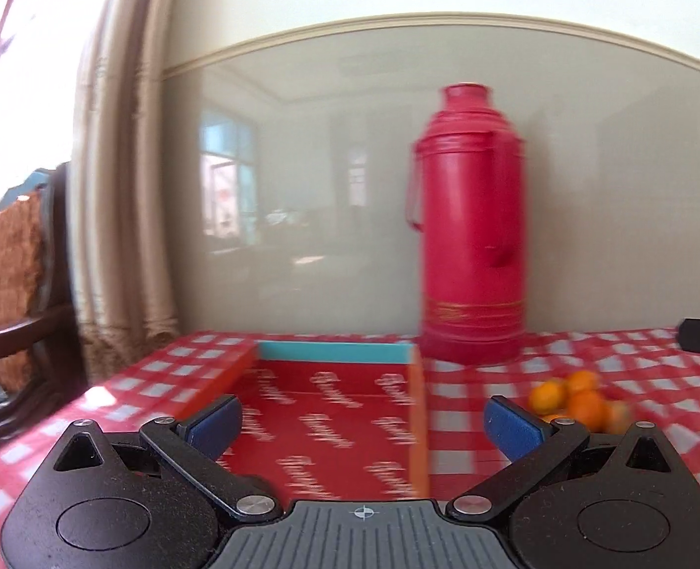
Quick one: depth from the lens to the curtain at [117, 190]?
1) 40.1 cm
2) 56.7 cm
2) 56.7 cm
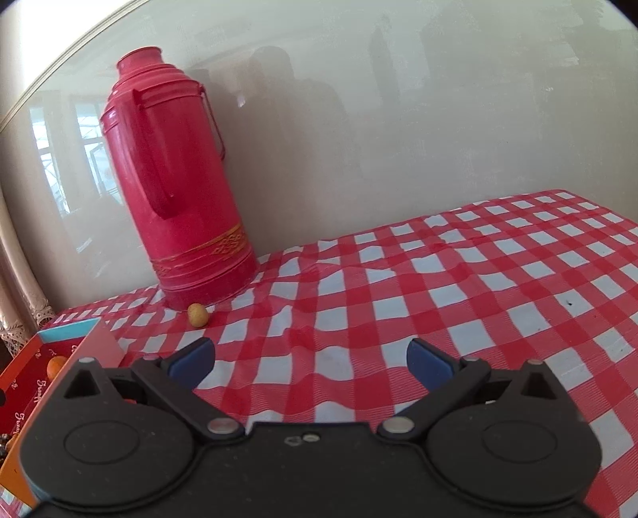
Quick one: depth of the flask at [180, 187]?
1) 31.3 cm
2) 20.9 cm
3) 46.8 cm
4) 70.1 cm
1) 31.3 cm
